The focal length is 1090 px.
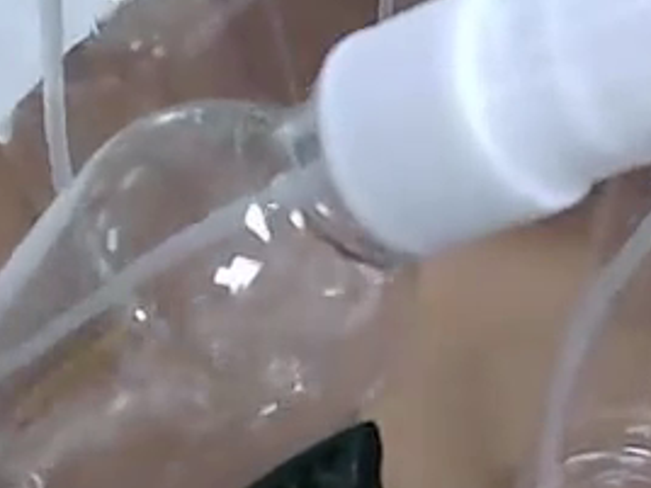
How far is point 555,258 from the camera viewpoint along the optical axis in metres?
0.222

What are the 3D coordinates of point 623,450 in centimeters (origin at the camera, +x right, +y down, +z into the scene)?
(5.3, 3.7, 18.8)

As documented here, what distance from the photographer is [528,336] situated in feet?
0.687

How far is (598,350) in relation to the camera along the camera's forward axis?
20.4 cm

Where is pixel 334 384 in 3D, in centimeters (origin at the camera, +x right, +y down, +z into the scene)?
(0.1, 2.6, 20.1)

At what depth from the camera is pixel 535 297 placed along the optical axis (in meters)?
0.215

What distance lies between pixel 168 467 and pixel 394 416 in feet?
0.134

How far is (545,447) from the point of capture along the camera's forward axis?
0.627 ft

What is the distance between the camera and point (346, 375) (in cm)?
20.2

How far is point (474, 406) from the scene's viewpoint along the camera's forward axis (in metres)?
0.200

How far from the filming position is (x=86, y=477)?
19.1 cm

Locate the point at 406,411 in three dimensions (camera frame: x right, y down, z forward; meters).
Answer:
(0.015, 0.031, 0.201)

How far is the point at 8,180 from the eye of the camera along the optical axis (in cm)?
20.3
